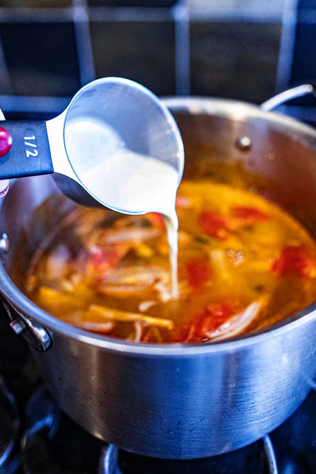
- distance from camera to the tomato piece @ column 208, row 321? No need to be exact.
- The camera sees the tomato piece @ column 208, row 321 at a depth of 17 in.
